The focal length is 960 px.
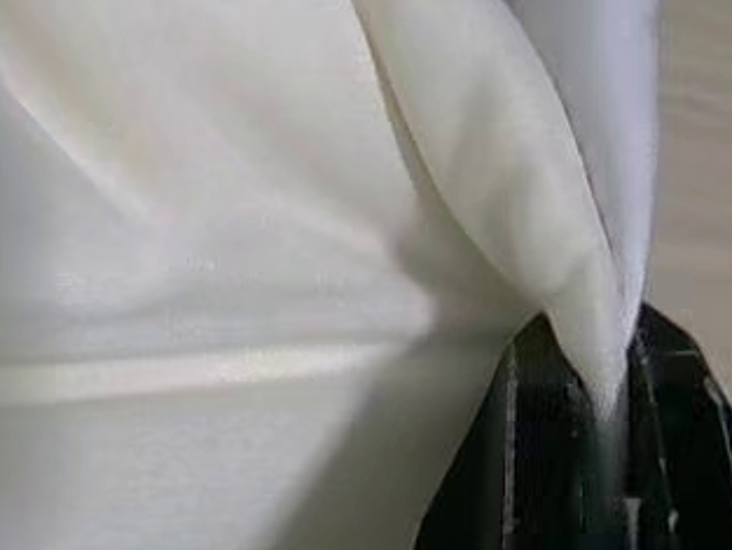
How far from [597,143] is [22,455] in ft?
0.202

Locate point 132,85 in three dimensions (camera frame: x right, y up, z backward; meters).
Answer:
(-0.023, 0.019, -0.099)

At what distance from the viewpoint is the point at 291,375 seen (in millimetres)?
102

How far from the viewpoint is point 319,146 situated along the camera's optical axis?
0.101 m

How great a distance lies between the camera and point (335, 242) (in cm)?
10.3

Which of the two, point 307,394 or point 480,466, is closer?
point 480,466

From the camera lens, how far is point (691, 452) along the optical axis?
0.233 feet

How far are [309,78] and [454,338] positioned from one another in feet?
0.101

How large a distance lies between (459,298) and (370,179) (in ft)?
0.052

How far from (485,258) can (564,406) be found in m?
0.026

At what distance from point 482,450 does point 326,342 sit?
0.030m

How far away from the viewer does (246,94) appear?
0.100 metres

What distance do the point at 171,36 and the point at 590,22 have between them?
42 millimetres

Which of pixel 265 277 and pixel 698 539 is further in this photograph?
pixel 265 277

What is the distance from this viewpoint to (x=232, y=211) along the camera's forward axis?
0.102m

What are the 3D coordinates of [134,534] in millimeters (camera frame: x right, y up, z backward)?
(-21, -24, -95)

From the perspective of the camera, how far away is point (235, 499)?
3.81 inches

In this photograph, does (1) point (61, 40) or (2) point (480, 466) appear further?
(1) point (61, 40)

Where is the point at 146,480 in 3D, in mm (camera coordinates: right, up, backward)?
(-21, -20, -96)

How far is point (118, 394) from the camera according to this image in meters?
0.099

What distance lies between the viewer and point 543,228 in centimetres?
8.6
